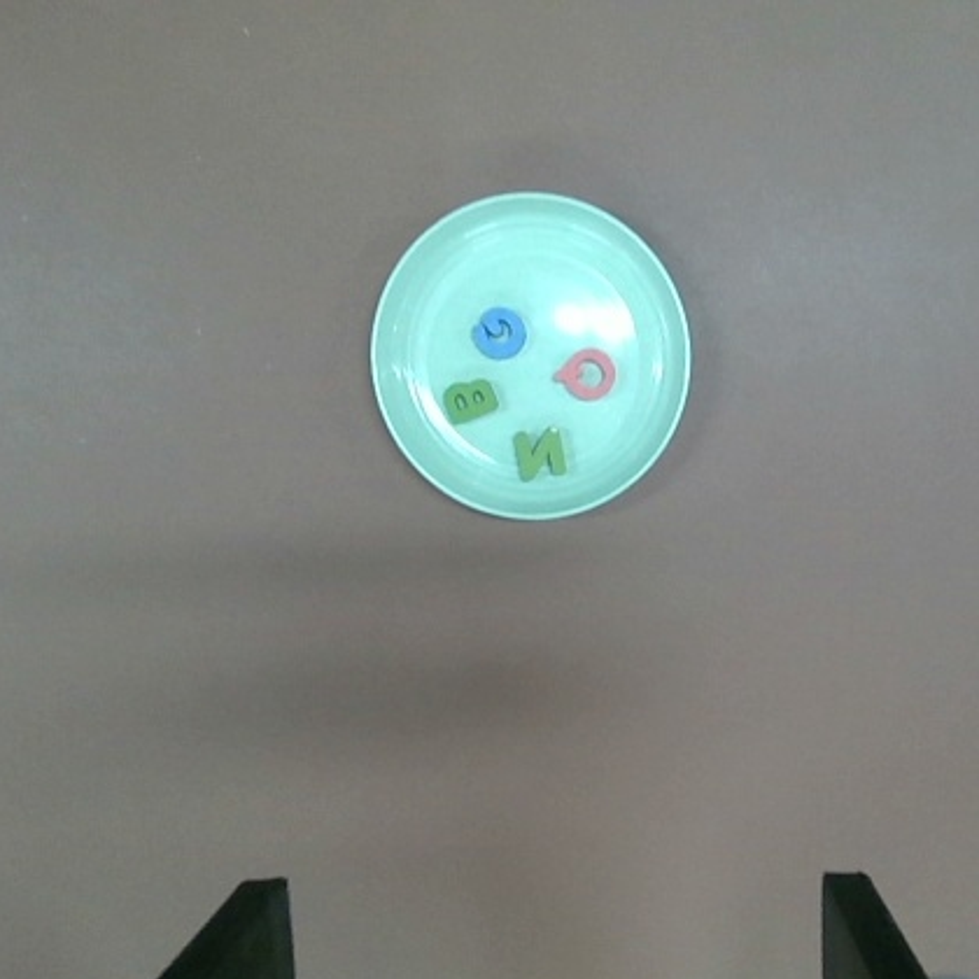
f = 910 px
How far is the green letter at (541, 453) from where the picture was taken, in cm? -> approximately 58.4 centimetres
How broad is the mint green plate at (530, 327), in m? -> approximately 0.195 metres
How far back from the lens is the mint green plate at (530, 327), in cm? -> approximately 57.4 centimetres
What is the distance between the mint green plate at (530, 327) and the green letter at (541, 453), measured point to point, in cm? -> approximately 8.0 centimetres
